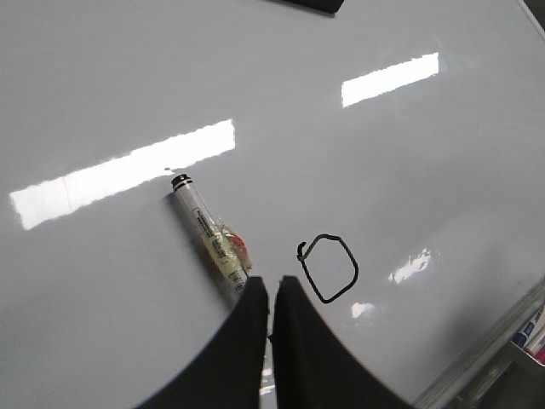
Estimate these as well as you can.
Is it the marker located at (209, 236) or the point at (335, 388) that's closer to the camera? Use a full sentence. Of the point at (335, 388) and the marker located at (209, 236), the one nearer the lens is the point at (335, 388).
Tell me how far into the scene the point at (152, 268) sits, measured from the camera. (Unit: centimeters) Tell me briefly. From the lens, the point at (152, 268) is about 29.3cm away.
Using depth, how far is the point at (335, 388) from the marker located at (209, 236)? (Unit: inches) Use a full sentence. The 3D distance between the point at (335, 388) and the marker located at (209, 236) comes to 9.5in.
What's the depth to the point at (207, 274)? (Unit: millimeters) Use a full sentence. From where the picture was taken, the point at (207, 274) is about 308mm away.
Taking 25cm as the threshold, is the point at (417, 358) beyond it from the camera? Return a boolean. True
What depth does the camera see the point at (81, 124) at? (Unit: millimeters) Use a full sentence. The point at (81, 124) has a depth from the camera of 307mm.
